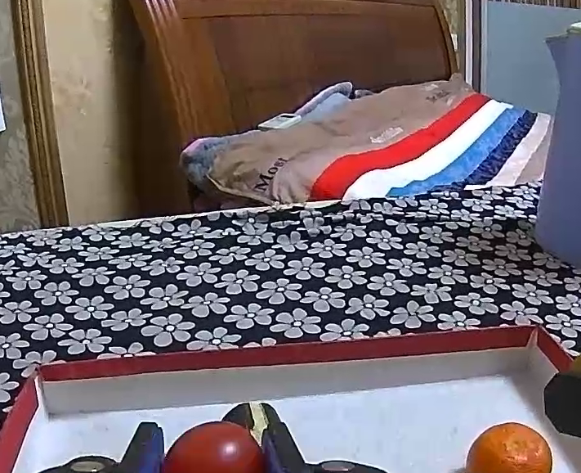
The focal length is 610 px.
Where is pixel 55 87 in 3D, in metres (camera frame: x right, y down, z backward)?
(-0.454, -0.300, -1.119)

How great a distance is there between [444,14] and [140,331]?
2.581m

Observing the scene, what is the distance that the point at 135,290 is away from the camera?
504 millimetres

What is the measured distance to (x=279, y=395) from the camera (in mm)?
356

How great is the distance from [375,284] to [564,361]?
19.9 cm

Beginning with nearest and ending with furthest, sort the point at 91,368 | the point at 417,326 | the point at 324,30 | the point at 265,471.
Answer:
the point at 265,471 → the point at 91,368 → the point at 417,326 → the point at 324,30

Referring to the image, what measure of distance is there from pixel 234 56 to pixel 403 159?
1.507 ft

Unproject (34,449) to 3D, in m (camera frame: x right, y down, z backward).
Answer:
(-0.138, 0.116, -0.299)

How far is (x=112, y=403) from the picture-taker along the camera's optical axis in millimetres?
337

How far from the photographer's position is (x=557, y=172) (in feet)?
1.905

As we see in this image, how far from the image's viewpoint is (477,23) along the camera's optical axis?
10.874ft

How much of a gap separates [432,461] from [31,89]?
38.48 inches

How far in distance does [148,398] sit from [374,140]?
1.140 metres

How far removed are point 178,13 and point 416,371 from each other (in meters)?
1.108

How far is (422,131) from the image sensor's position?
155.6cm

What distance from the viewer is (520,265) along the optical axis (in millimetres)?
559

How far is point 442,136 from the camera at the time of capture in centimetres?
157.9

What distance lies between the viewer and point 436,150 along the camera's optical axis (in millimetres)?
1494

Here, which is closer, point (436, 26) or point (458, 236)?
point (458, 236)

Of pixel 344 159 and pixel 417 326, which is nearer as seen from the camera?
pixel 417 326

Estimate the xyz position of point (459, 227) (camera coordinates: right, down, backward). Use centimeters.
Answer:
(18.1, -1.2, -63.9)

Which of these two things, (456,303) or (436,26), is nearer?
(456,303)

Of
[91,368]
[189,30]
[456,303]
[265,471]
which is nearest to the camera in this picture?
[265,471]
